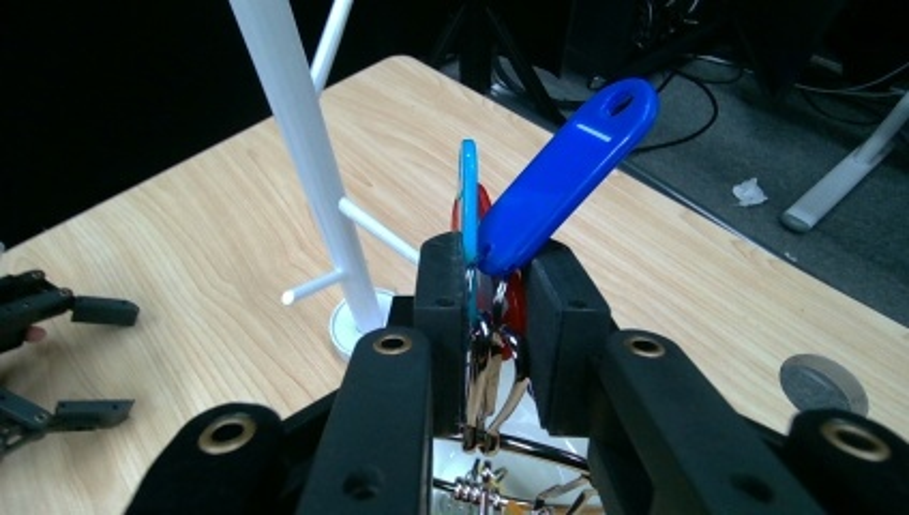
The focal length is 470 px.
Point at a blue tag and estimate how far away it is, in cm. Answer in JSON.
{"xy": [569, 170], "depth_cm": 9.1}
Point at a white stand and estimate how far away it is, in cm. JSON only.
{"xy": [299, 151], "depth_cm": 20.4}
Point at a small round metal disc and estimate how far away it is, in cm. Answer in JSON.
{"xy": [822, 383], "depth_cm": 31.2}
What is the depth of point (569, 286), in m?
0.082
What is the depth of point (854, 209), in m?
1.225
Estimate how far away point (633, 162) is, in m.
1.382
